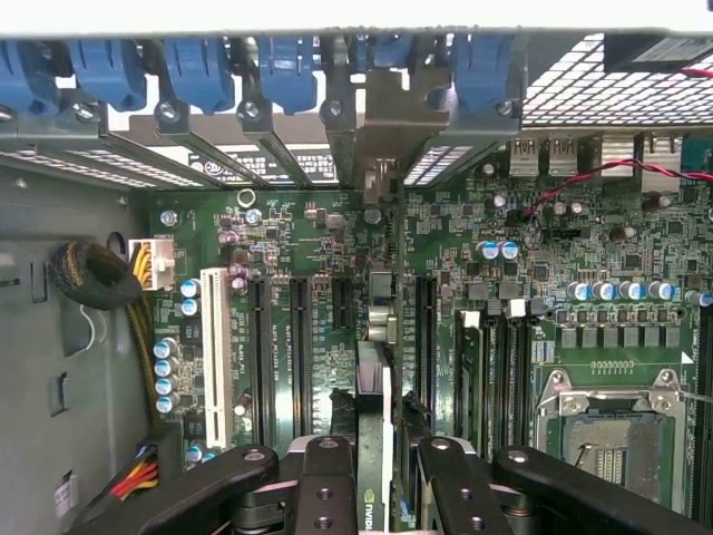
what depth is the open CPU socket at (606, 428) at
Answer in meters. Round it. 0.22 m.
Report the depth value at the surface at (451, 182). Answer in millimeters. 214 mm.
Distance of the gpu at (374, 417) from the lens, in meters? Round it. 0.13 m.
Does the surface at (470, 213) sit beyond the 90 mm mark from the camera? Yes.
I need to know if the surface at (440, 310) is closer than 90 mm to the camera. No.
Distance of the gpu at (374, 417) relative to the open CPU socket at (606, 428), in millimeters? 154 mm.
